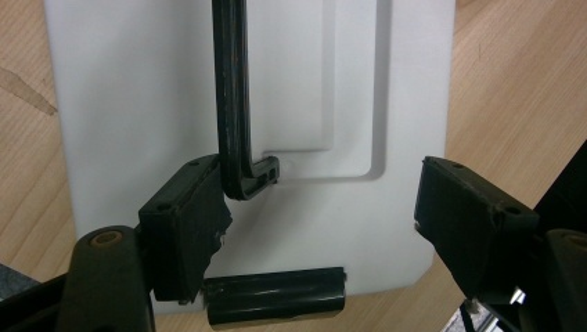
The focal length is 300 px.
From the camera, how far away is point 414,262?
158mm

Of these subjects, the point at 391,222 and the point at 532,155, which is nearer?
the point at 391,222

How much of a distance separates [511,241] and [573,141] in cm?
18.3

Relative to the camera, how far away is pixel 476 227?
0.073 m

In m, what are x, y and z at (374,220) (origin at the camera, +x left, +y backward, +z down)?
(-0.041, -0.151, 0.027)

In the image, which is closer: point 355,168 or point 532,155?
point 355,168

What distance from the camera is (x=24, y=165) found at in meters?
0.144

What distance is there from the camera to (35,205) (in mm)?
147

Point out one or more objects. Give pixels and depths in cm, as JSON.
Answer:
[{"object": "black handle", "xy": [231, 97], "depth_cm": 8.1}, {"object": "black latch", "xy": [276, 295], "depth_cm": 14.4}]

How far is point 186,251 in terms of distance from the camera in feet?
0.231

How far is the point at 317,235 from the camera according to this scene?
0.148m

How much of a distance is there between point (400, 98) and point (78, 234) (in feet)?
0.534

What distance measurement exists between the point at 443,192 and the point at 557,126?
16.2 cm

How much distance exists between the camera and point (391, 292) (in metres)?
0.186

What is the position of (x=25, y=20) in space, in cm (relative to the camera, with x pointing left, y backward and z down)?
(12.2, -13.6, -6.6)

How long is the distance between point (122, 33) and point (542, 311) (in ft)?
0.534

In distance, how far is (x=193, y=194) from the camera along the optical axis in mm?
74
